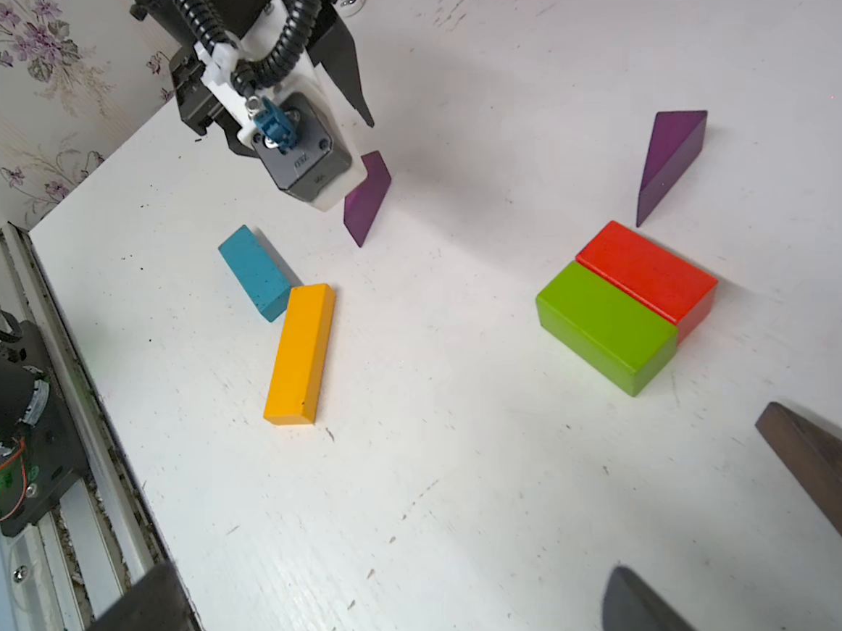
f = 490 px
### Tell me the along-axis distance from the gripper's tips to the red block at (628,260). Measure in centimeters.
17.4 cm

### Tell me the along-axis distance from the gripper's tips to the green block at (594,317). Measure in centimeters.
15.6 cm

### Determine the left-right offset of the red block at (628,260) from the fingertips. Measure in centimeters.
12.6 cm right

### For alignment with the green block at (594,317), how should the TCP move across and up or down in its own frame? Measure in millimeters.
106 mm right, 21 mm down

